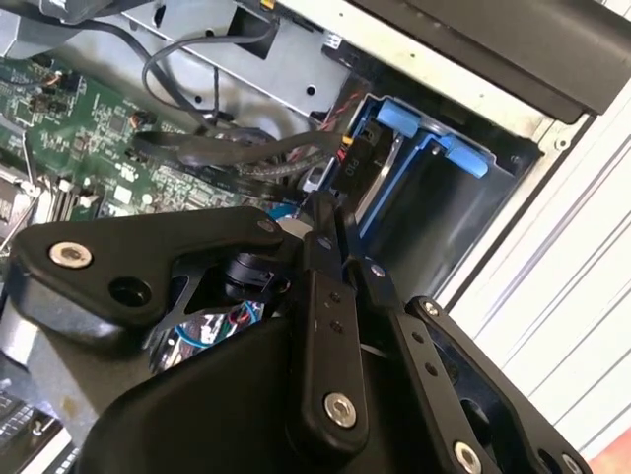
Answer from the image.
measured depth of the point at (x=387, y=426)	8 centimetres
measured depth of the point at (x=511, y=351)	35 centimetres
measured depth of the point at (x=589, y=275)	32 centimetres
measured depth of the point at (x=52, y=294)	7 centimetres
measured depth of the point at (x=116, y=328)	7 centimetres
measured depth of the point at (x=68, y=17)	16 centimetres
